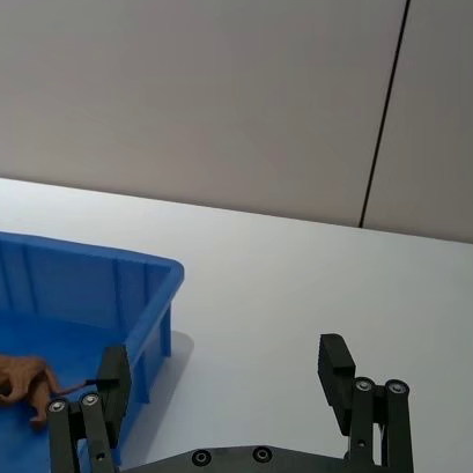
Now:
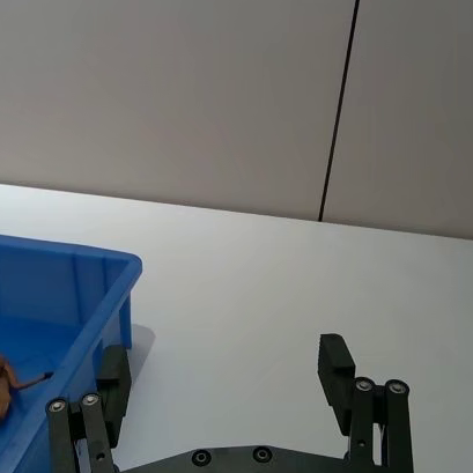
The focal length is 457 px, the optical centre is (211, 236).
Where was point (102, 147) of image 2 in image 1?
[141, 148]
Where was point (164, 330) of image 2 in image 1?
[204, 337]
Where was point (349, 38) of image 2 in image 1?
[399, 38]
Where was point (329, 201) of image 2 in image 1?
[370, 207]
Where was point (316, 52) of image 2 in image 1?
[363, 53]
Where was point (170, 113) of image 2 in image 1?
[210, 115]
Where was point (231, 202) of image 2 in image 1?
[270, 206]
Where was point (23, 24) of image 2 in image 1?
[66, 26]
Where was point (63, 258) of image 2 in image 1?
[104, 262]
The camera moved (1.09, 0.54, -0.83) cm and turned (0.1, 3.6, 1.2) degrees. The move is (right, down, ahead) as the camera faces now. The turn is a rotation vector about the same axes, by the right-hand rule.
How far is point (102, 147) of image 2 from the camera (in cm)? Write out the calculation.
Same point in image 1: (141, 148)
Lens distortion: small
Without the rotation = (141, 148) rotated by (-0.1, -3.6, -1.2) degrees = (109, 150)
Disparity in x = 109 - 102 = 7 px, too small to triangulate
Depth by eye ≈ 57.5 cm
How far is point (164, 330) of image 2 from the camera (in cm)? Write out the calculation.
Same point in image 1: (204, 337)
Lens distortion: small
Without the rotation = (204, 337) rotated by (-0.1, -3.6, -1.2) degrees = (177, 339)
Disparity in x = 177 - 164 = 13 px
Pixels from centre = 177 - 211 = -34 px
Depth = (focal length × move right - pixels from centre × move ahead) / disparity = (457 × 1.09 - (-34) × (-0.83)) / 13 = (498.13 - 28.22) / 13 = 469.91 / 13 = 36.1 cm
